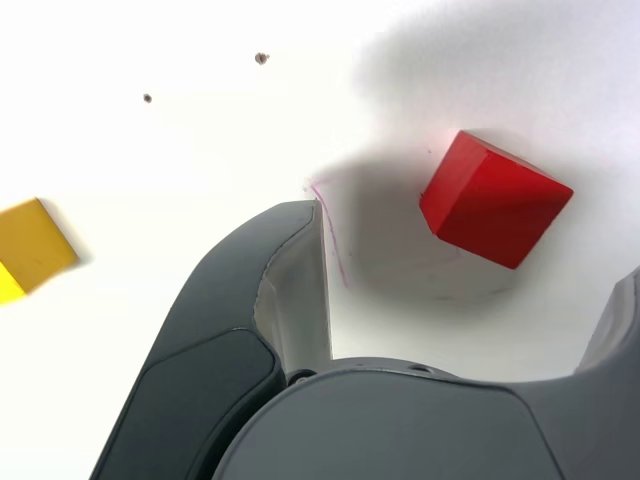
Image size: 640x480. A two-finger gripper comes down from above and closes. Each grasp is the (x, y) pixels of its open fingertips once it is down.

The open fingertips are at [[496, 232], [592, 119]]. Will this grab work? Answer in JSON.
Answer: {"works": false, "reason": "finger_hits_object"}

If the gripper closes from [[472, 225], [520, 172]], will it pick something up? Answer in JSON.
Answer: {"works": false, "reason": "too_narrow"}

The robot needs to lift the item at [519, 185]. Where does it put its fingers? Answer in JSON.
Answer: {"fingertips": [[408, 257], [539, 98]]}

